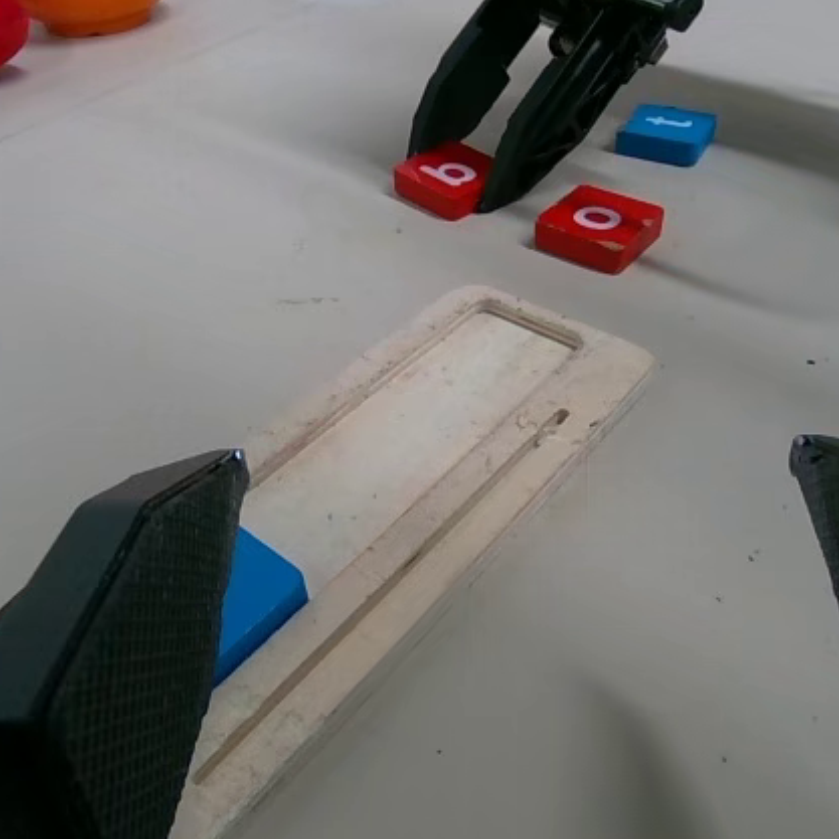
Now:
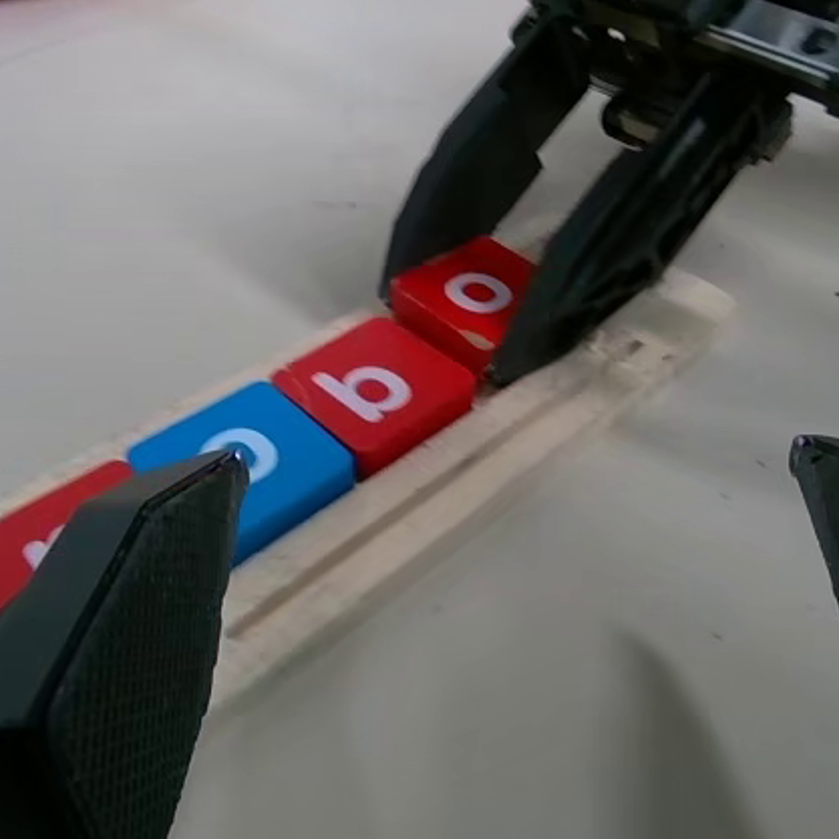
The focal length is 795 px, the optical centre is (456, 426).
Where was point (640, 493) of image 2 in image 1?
[580, 566]
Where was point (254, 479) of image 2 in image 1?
hidden
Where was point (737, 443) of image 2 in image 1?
[673, 504]
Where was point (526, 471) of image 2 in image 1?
[465, 554]
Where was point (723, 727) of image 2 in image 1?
[666, 806]
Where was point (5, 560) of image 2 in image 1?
out of view
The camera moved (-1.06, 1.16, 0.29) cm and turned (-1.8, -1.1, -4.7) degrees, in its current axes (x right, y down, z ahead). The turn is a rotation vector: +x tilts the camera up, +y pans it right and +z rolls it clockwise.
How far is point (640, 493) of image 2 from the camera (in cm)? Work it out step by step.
In image 1: (580, 566)
Lens distortion: small
Corrected for the turn = (580, 566) rotated by (1.8, 1.1, 4.7) degrees = (584, 551)
Disparity in y = 551 - 493 = 58 px
Pixels from centre = 551 - 426 = 125 px
Depth = (focal length * move down - pixels from centre * move ahead) / disparity = (795 * 1.16 - 125 * 0.29) / 58 = (922.2 - 36.25) / 58 = 885.95 / 58 = 15.3 cm
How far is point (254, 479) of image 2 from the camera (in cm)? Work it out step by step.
In image 1: hidden, so can't triangulate
Depth by eye ~ 14.1 cm
